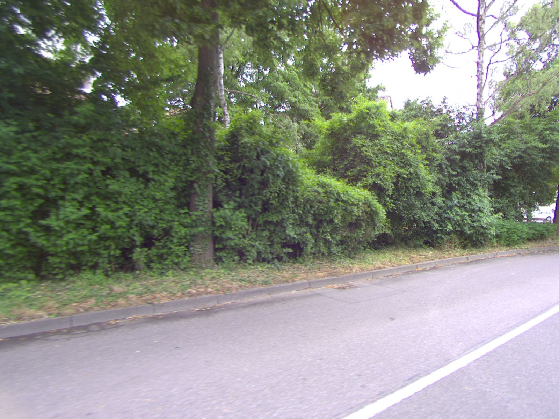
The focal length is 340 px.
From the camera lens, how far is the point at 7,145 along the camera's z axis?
4808 millimetres

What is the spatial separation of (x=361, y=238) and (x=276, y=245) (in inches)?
112

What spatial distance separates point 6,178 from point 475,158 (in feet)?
45.2

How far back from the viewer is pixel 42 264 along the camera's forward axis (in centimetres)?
572

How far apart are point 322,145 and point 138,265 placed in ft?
24.9

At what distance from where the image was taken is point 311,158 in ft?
42.7

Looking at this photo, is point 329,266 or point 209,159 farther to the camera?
point 329,266

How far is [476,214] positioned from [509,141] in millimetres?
4821

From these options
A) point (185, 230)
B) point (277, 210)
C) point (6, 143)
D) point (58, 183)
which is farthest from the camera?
point (277, 210)

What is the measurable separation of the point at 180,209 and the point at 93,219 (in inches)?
54.6

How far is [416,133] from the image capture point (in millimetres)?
10696

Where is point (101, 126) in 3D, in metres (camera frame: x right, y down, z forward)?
(-2.90, -1.31, 5.82)

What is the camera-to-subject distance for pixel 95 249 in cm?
587

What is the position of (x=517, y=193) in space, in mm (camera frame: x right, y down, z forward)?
(13130, -837, 18251)

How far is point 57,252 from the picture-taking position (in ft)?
17.9

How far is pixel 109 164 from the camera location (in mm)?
5839

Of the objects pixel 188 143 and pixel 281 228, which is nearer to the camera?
pixel 188 143

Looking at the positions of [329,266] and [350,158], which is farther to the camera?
[350,158]

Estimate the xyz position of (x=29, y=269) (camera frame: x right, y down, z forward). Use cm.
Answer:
(-420, 97, 604)

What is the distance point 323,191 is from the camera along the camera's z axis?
320 inches

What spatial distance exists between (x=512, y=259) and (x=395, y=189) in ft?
14.8

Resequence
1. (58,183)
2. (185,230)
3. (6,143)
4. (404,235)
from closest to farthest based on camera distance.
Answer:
1. (6,143)
2. (58,183)
3. (185,230)
4. (404,235)

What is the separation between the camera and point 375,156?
9857 millimetres
